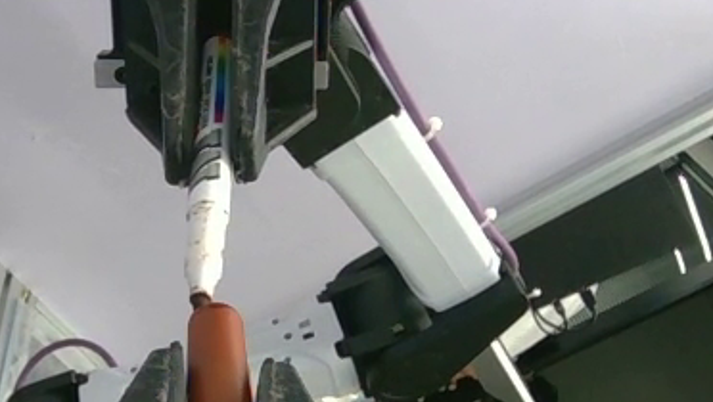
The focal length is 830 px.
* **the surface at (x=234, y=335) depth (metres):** 0.148
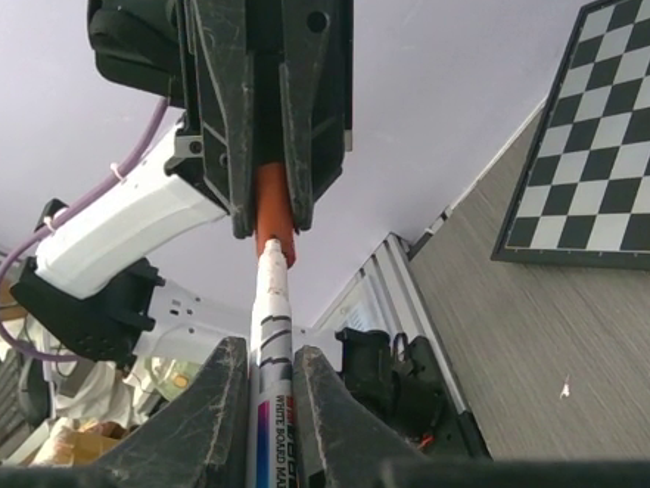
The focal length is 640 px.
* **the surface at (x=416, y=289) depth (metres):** 0.844
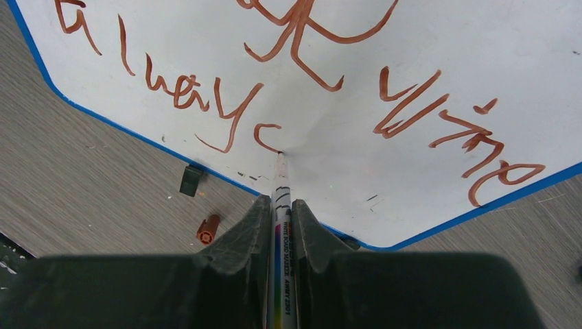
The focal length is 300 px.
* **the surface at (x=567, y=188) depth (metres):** 0.298
